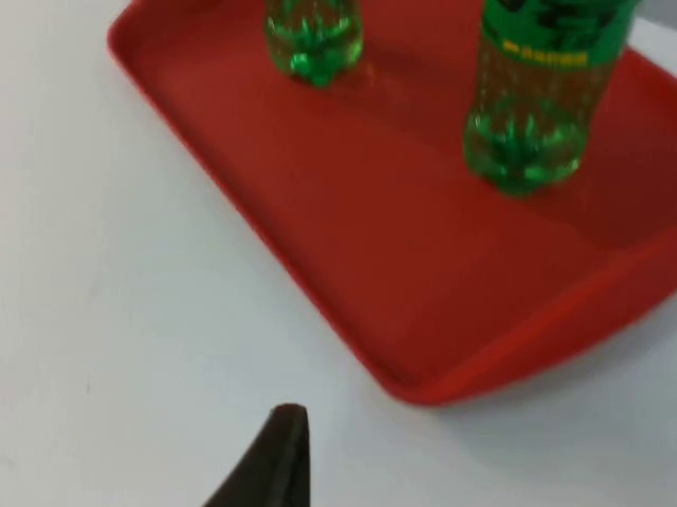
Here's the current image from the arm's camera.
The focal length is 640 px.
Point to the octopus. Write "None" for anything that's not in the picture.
None
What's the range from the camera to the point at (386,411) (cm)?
30.8
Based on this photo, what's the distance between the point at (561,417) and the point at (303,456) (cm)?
23.4
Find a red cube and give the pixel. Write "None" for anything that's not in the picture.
None
